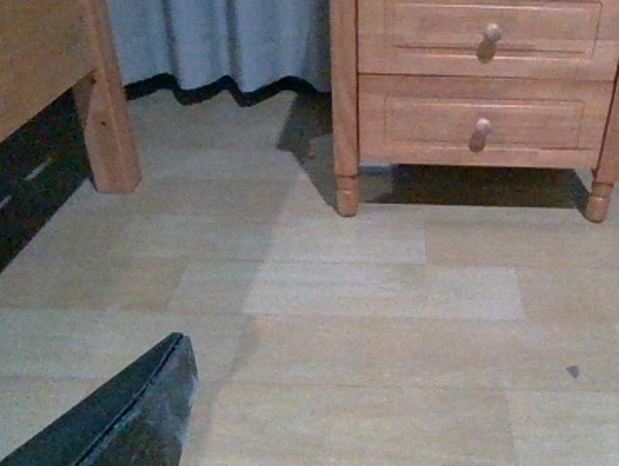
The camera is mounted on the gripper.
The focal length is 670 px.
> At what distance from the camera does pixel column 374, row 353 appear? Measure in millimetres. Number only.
824
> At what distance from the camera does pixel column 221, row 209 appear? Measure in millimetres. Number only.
1123
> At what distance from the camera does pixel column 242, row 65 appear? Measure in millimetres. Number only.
1325
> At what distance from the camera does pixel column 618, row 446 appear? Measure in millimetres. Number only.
672
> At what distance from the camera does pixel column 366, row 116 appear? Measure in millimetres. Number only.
970
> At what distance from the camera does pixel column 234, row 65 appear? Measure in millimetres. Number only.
1341
